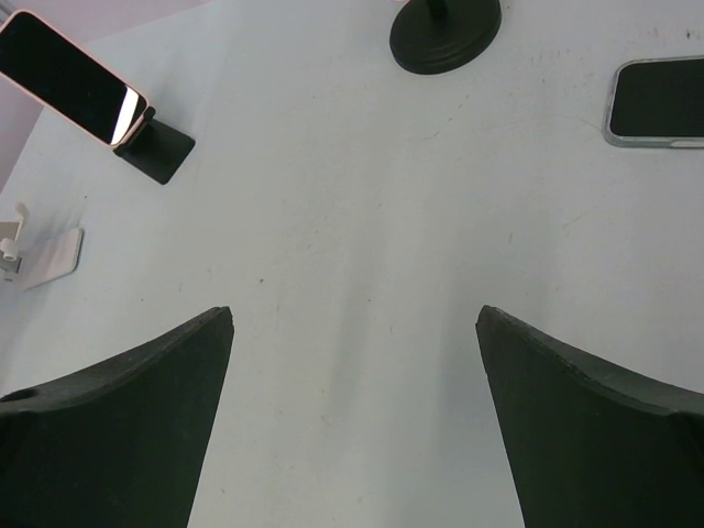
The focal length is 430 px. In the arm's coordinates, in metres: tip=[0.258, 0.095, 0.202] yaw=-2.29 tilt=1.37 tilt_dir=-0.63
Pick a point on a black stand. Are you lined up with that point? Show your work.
Black stand: pixel (438, 35)
Where the gripper would land if lowered vertically: (463, 399)
Gap right in the picture ≈ 0.021 m (measured in the arm's xy plane; from this camera angle, the point appears left of the landing spot)
Gap up in the picture ≈ 0.337 m
Picture right, in the arm's axes = (cos(yaw), sin(yaw)) = (cos(-2.29), sin(-2.29)) = (-0.659, -0.752)
Picture up, in the arm's axes = (-sin(yaw), cos(yaw)) = (0.752, -0.659)
Move = gap right · picture right + gap up · picture up = 0.021 · (-0.659, -0.752) + 0.337 · (0.752, -0.659) = (0.240, -0.238) m
Target = tip + move = (0.258, 0.095) + (0.240, -0.238) = (0.498, -0.143) m
Length of the move = √(0.240² + (-0.238)²) = 0.338 m
Lined up (within 0.02 m)? 0.338 ≥ 0.02, so no
